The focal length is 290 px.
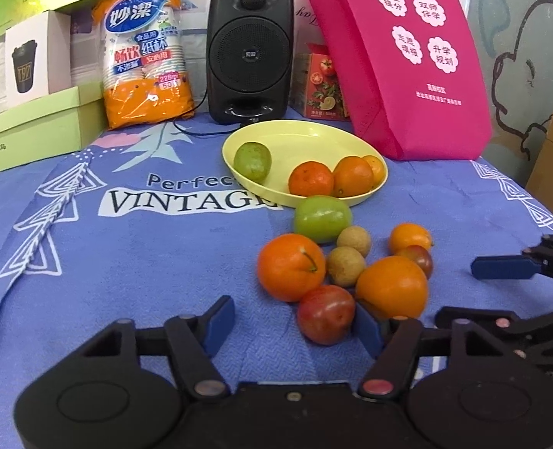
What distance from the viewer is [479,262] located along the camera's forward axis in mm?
179

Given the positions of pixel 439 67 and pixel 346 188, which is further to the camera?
pixel 439 67

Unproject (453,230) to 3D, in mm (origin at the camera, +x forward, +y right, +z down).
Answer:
(245, 174, 4)

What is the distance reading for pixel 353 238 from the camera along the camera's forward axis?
7.67 inches

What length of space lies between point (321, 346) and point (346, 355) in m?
0.015

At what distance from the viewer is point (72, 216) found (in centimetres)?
21.4

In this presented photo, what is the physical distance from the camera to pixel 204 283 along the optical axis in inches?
6.99

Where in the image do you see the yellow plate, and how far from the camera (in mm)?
[305, 142], 368 mm

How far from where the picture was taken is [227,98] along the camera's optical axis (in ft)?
1.282

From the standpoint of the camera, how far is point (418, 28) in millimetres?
361

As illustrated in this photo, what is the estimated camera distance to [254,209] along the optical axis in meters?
0.249

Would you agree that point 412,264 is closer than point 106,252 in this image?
Yes

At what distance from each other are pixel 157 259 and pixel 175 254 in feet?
0.045

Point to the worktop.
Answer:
(128,258)

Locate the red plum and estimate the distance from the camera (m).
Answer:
(325, 313), 0.134 m

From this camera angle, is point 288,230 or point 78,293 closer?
point 78,293

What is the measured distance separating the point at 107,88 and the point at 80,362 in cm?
44.3

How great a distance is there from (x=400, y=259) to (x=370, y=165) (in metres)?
0.154

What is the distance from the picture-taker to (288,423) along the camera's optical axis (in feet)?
0.154

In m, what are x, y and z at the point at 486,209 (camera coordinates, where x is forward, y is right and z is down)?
(0.288, 0.261, -0.021)
